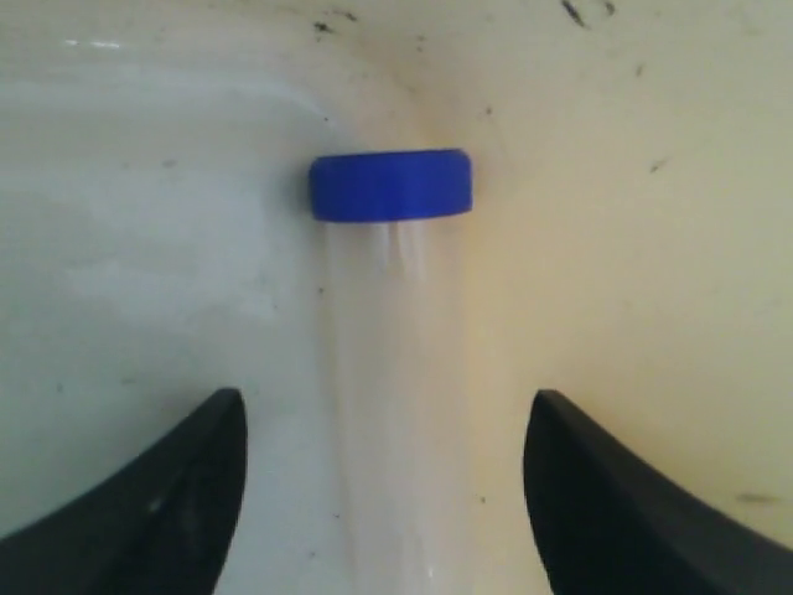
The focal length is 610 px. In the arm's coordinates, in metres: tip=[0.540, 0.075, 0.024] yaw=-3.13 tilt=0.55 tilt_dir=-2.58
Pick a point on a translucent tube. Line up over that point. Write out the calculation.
Translucent tube: pixel (378, 362)
Where the gripper would land: (343, 402)
Offset right in the image ≈ 0.007 m
Offset up in the image ≈ 0.009 m
Image right, in the arm's axes = (cos(yaw), sin(yaw)) = (cos(-3.13), sin(-3.13)) = (-1.000, -0.012)
Image up, in the arm's axes = (-sin(yaw), cos(yaw)) = (0.012, -1.000)
Move = offset right × image right + offset up × image up = 0.007 × (-1.000, -0.012) + 0.009 × (0.012, -1.000) = (-0.007, -0.009) m
Goal = tip + move = (0.540, 0.075) + (-0.007, -0.009) = (0.533, 0.066) m
Distance to move = √((-0.007)² + (-0.009)²) = 0.011 m
Lined up to begin with (within 0.02 m)? 0.011 < 0.02, so yes
